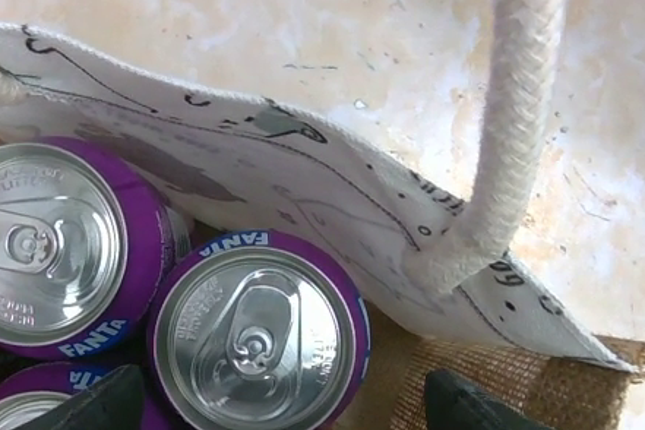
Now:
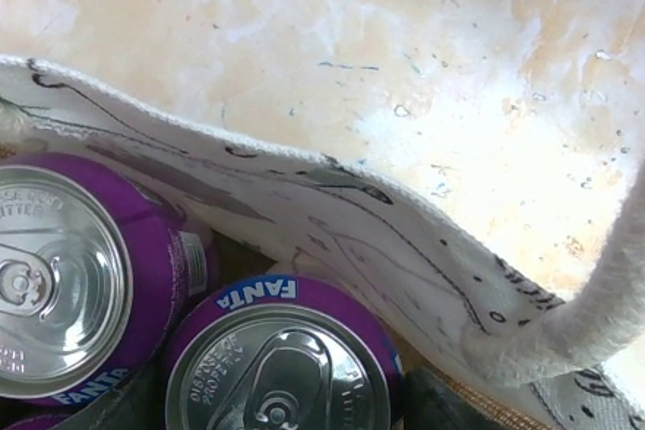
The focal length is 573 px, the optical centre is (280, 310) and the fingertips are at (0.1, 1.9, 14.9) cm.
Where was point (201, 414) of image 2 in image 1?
[187, 350]
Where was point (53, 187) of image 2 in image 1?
[54, 162]
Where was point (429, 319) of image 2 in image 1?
[382, 263]
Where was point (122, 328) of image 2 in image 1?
[118, 282]
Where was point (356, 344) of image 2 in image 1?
[322, 281]
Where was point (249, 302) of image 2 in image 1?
[227, 249]
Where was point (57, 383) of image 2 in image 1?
[62, 332]
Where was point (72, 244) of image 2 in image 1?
[73, 210]
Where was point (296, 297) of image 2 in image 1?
[268, 244]
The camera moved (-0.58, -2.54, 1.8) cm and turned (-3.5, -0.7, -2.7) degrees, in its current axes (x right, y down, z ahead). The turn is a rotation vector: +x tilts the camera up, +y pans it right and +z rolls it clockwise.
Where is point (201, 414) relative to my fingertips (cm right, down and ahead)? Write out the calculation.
Match in image 1: (187, 350)
Lens distortion: small
Corrected for the turn = (187, 350) rotated by (3.5, 0.7, 2.7) degrees = (193, 311)
Disparity in y = 311 − 414 = -103 px
Pixels from centre = 311 − 310 = 1 px
Depth = (focal length × move down − pixels from centre × move ahead) ÷ disparity = (573 × (-2.54) − 1 × 1.8) ÷ (-103) = (-1455.42 − 1.8) ÷ (-103) = -1457.22 ÷ (-103) = 14.1 cm
Right of the camera = (x − centre x) × depth ÷ focal length = (201 − 280) × 14.1 ÷ 573 = -1.9 cm
Down from the camera = (y − centre y) × depth ÷ focal length = (414 − 310) × 14.1 ÷ 573 = 2.6 cm
Offset = (right, down, depth) − fingertips = (-1.9, 2.6, 14.1) − (0.1, 1.9, 14.9) = (-2.0, 0.7, -0.8) cm
Between the fingers? maybe
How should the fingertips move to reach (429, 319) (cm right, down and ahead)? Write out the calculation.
Match in image 1: (382, 263)
Lens distortion: small
Corrected for the turn = (382, 263) rotated by (3.5, 0.7, 2.7) degrees = (393, 232)
Disparity in y = 232 − 319 = -87 px
Pixels from centre = 232 − 310 = -78 px
Depth = (focal length × move down − pixels from centre × move ahead) ÷ disparity = (573 × (-2.54) − (-78) × 1.8) ÷ (-87) = (-1455.42 − (-140.4)) ÷ (-87) = -1315.02 ÷ (-87) = 15.1 cm
Right of the camera = (x − centre x) × depth ÷ focal length = (429 − 280) × 15.1 ÷ 573 = 3.9 cm
Down from the camera = (y − centre y) × depth ÷ focal length = (319 − 310) × 15.1 ÷ 573 = 0.2 cm
Offset = (right, down, depth) − fingertips = (3.9, 0.2, 15.1) − (0.1, 1.9, 14.9) = (3.8, -1.7, 0.2) cm
Between the fingers? no
